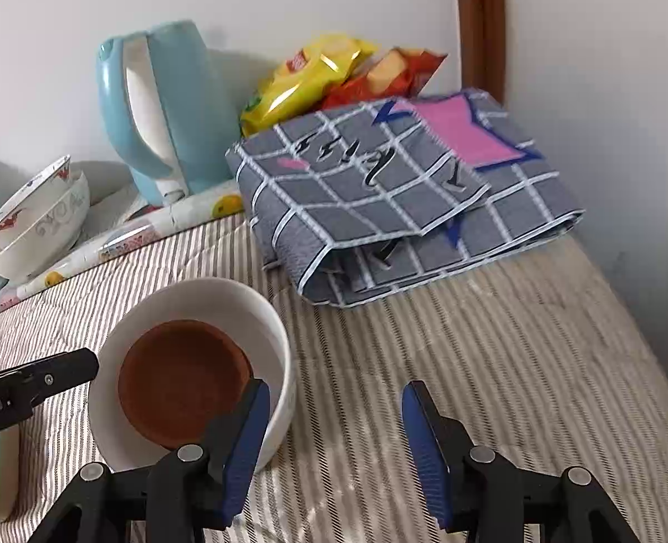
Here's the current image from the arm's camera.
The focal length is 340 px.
In the actual world, the surface at (426, 407) is how far from the surface at (471, 346)? Looks like 12.3 cm.
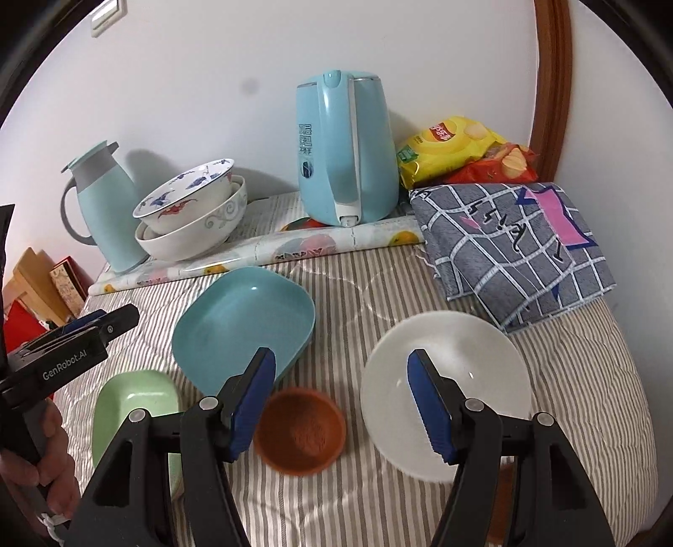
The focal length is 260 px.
In the actual world, the surface at (169, 382) is how far from the surface at (449, 487)? Looks like 26.1 cm.
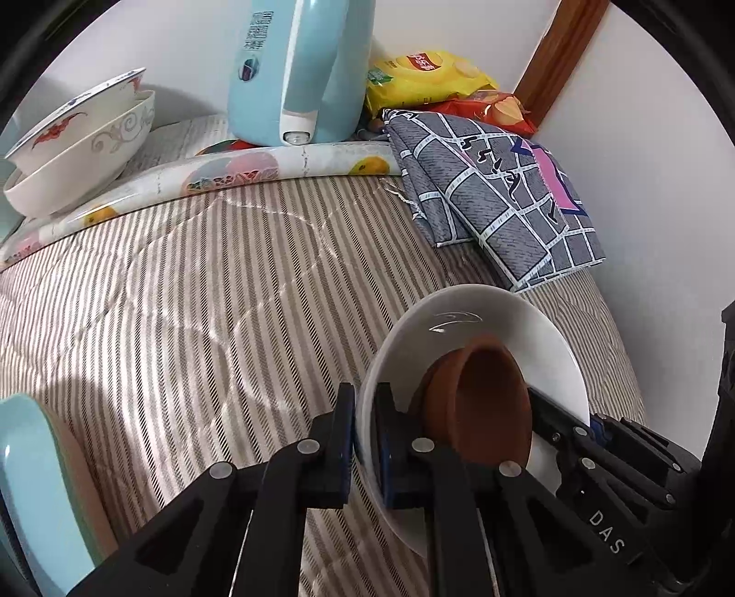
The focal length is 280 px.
In the actual world, the surface at (202, 135) is how far from the surface at (418, 537)? Looks like 38.2 cm.
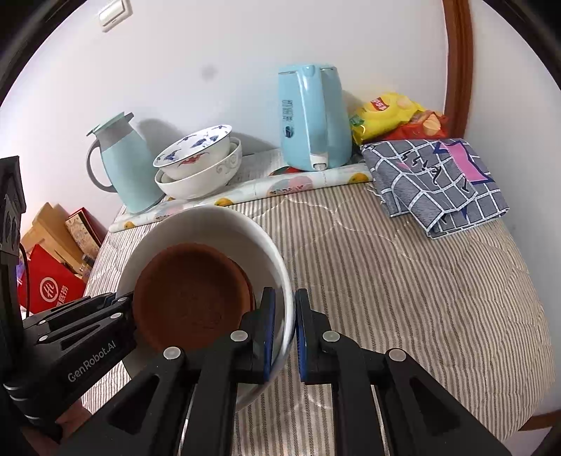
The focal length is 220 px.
In the actual world, the surface at (144, 94) is how far from the surface at (119, 336)? Looks like 54.2 cm.
